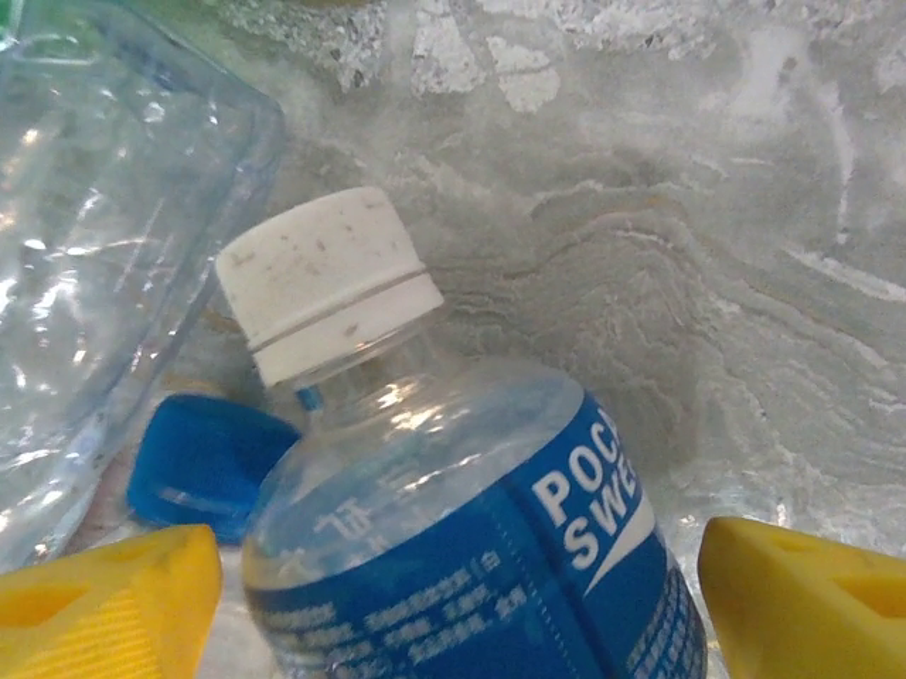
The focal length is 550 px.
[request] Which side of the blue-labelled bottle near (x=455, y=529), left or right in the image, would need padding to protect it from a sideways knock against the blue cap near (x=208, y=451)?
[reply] left
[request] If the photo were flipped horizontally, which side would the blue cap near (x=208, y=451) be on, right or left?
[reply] right
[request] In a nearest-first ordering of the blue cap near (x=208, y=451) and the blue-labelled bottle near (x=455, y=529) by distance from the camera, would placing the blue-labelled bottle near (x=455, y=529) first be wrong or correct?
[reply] correct
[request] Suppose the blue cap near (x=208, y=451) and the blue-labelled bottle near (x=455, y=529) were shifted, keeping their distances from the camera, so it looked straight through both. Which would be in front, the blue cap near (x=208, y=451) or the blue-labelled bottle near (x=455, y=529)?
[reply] the blue-labelled bottle
